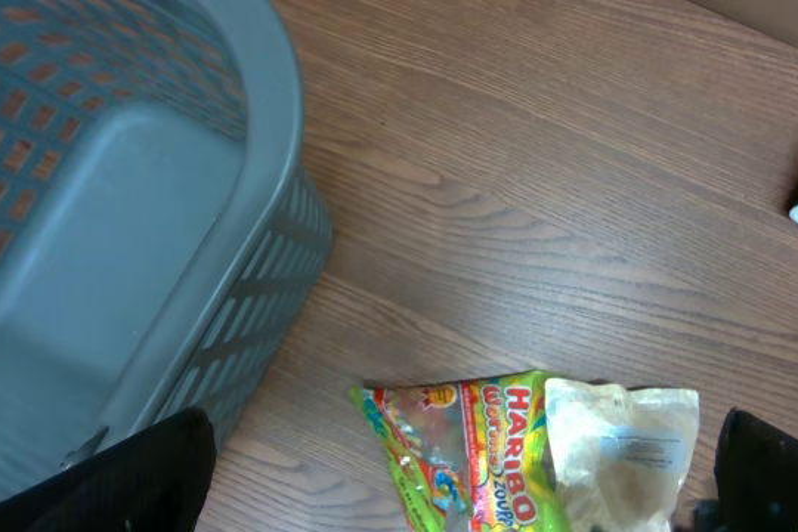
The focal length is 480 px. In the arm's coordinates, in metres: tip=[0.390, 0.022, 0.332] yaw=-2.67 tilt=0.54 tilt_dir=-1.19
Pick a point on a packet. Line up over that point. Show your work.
Packet: pixel (460, 430)
Where the gripper would land: (442, 335)
Offset right in the image ≈ 0.015 m
Offset up in the image ≈ -0.075 m
Image right, in the arm's axes = (cos(yaw), sin(yaw)) = (cos(-2.67), sin(-2.67)) = (-0.891, -0.454)
Image up, in the arm's axes = (-sin(yaw), cos(yaw)) = (0.454, -0.891)
Move = offset right * image right + offset up * image up = 0.015 * (-0.891, -0.454) + (-0.075) * (0.454, -0.891) = (-0.047, 0.060) m
Target = tip + move = (0.390, 0.022) + (-0.047, 0.060) = (0.343, 0.082) m
Length of the move = sqrt((-0.047)^2 + 0.060^2) = 0.076 m
Already lined up (within 0.02 m)? 0.076 >= 0.02, so no
